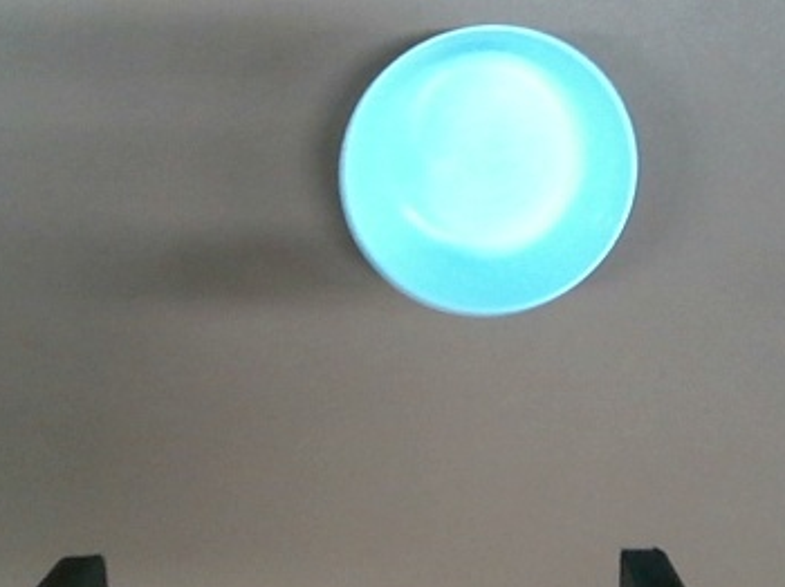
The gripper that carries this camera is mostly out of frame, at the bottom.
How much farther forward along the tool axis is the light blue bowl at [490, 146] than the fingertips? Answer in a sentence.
Moving straight along its axis, the tool tip reaches the level of the light blue bowl at [490, 146] after 232 millimetres.
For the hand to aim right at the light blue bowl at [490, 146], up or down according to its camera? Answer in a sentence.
Judging by the wrist camera, the tool tip reaches alignment with the light blue bowl at [490, 146] by moving up.
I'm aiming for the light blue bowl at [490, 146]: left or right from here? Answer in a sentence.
In the photo, the light blue bowl at [490, 146] is found to the right of the gripper.
